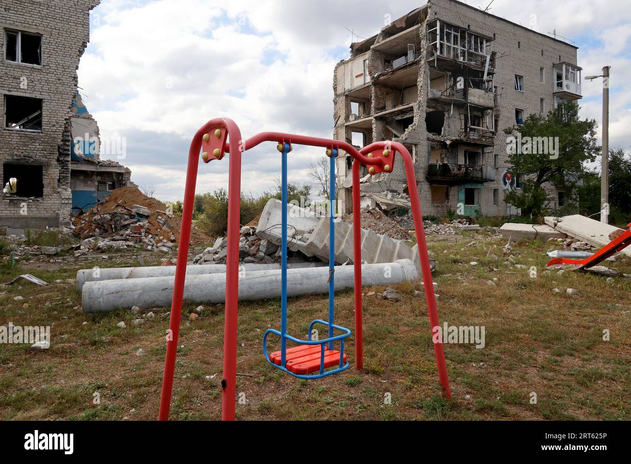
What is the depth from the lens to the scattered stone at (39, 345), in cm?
446.1
